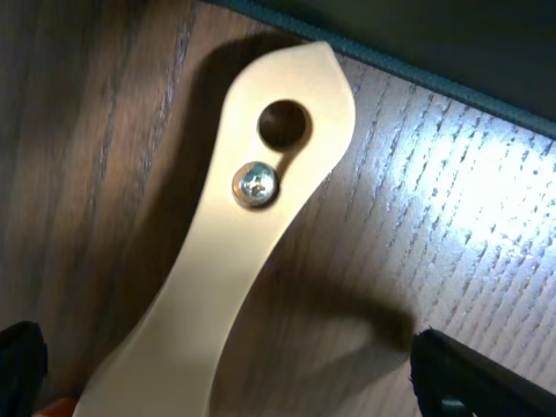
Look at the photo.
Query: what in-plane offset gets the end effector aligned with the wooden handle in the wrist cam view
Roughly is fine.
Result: 0.02m to the left and 0.01m down in the gripper's own frame.
